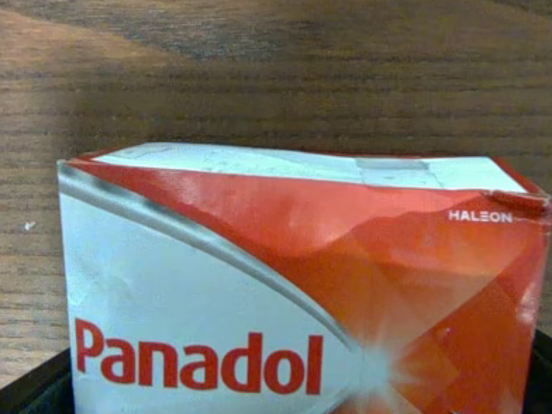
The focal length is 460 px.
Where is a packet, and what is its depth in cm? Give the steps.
Pixel: (303, 285)
Edge pixels: (68, 290), (540, 290)
Size in pixels = 540 - 68 = 472 px
Physical size: about 6.7 cm
Depth = focal length * physical size / size in pixels = 460 * 6.7 / 472 = 6.5 cm
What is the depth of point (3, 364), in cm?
10.2
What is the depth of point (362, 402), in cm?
6.5
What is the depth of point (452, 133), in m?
0.092
